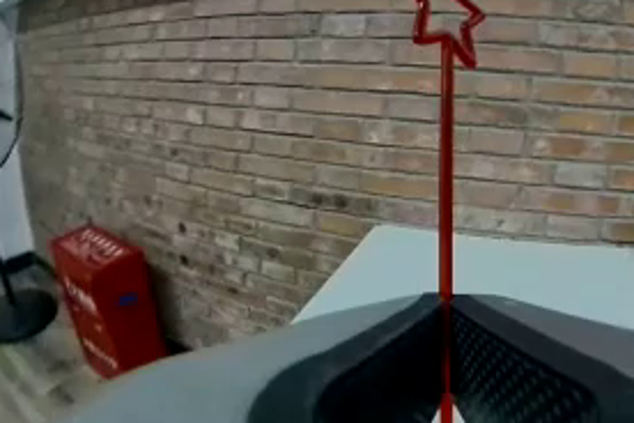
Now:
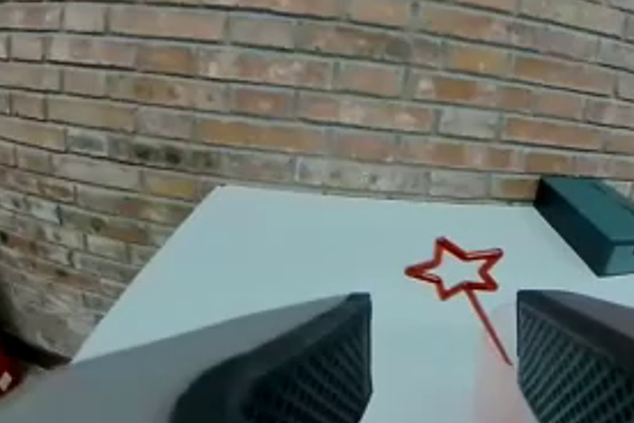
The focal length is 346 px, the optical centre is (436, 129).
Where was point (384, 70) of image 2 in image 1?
[507, 134]
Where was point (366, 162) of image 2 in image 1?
[493, 208]
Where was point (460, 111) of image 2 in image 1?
[572, 165]
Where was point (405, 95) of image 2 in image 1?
[525, 153]
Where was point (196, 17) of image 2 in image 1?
[360, 98]
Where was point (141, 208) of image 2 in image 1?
[311, 241]
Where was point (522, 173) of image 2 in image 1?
[631, 218]
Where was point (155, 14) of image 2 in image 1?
[328, 96]
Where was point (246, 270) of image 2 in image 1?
[402, 286]
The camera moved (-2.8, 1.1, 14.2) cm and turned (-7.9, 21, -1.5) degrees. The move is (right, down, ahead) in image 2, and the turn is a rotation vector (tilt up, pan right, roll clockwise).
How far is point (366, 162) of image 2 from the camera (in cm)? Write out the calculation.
Match in image 1: (493, 208)
Lens distortion: small
Corrected for the turn = (493, 208) rotated by (7.9, -21, 1.5) degrees = (363, 159)
Shift in x = 363 − 366 = -3 px, too small to triangulate
Depth ≈ 61.2 cm
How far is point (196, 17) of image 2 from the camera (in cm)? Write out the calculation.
Match in image 1: (360, 98)
Lens distortion: too large to triangulate
Depth ≈ 49.8 cm
